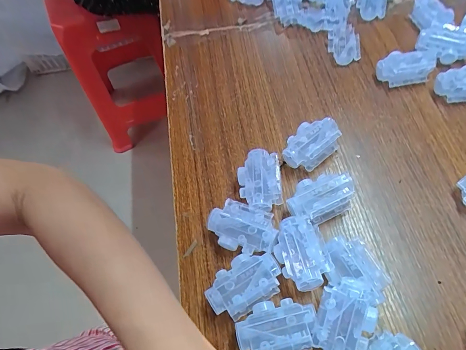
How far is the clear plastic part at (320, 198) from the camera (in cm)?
32.4
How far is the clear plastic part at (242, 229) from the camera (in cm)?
31.1
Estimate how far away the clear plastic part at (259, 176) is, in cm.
33.4
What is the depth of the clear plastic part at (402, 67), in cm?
41.0
